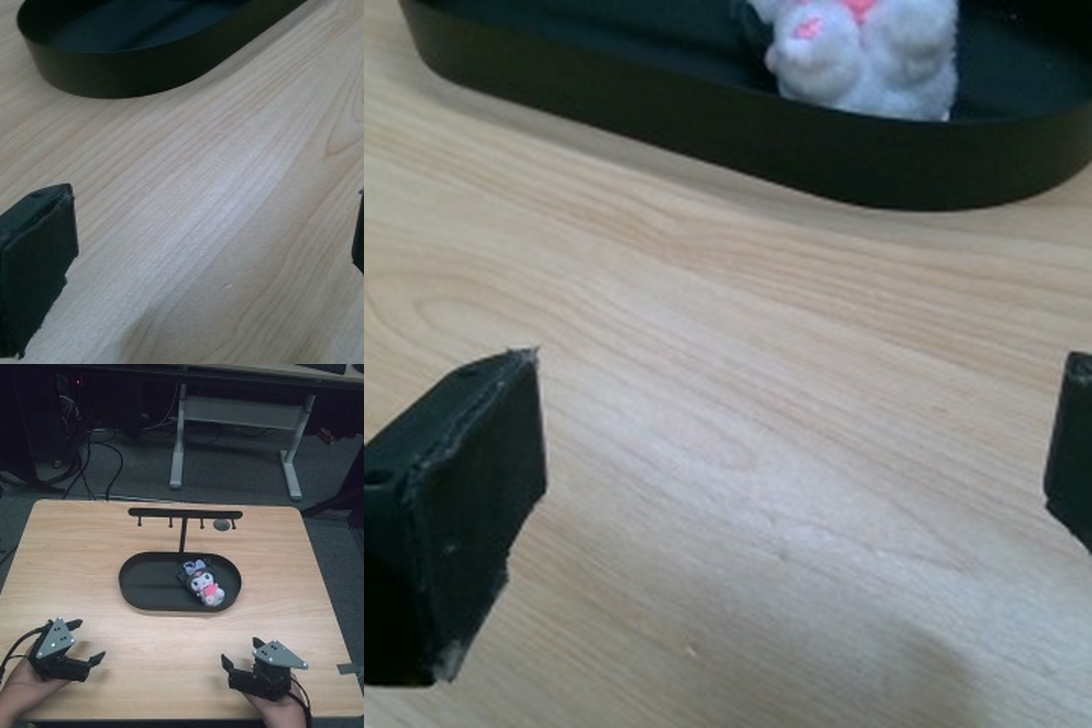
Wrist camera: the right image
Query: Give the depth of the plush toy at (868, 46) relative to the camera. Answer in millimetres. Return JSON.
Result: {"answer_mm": 196}
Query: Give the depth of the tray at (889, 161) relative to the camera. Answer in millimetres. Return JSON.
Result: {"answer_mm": 187}
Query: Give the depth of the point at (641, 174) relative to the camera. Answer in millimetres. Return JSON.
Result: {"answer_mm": 215}
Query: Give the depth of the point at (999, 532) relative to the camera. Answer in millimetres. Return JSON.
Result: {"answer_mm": 133}
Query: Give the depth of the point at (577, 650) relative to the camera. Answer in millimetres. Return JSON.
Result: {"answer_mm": 121}
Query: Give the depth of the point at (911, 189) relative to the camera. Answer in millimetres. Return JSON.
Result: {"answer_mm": 192}
